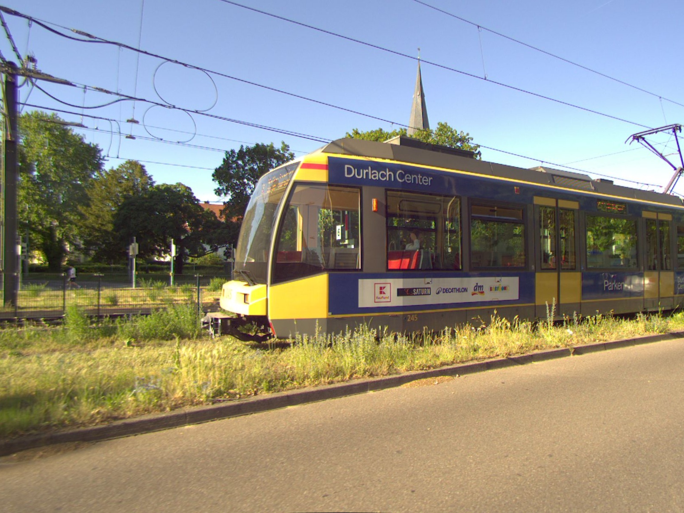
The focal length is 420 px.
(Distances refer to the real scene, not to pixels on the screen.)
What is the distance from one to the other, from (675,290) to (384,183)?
32.4 ft

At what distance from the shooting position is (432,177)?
7.12 metres

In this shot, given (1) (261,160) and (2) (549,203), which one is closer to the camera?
(1) (261,160)

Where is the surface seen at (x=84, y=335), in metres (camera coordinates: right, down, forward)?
(-4.56, 1.35, 7.47)

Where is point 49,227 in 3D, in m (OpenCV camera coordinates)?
(-41.64, -3.98, 60.05)

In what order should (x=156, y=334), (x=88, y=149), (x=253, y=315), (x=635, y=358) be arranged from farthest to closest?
1. (x=88, y=149)
2. (x=156, y=334)
3. (x=635, y=358)
4. (x=253, y=315)

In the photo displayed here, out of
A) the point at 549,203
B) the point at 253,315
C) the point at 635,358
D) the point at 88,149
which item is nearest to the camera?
the point at 253,315

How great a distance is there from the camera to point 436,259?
7.22 m

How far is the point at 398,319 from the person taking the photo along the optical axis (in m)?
6.68

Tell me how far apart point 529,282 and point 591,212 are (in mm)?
2654

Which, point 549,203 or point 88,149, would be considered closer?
point 549,203

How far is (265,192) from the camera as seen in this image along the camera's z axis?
7.97m

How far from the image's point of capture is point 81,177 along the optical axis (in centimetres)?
6655

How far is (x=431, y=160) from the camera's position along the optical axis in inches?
292

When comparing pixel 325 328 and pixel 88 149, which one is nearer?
pixel 325 328

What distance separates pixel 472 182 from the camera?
759 centimetres

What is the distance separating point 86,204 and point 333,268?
6644 centimetres

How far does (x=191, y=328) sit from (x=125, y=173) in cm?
5990

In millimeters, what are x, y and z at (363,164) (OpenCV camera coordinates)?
(326, -1351, 6431)

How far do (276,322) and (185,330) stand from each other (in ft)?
4.27

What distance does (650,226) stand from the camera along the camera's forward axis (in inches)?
428

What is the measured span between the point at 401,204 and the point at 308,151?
12.7ft

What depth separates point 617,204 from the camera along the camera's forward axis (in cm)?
1009
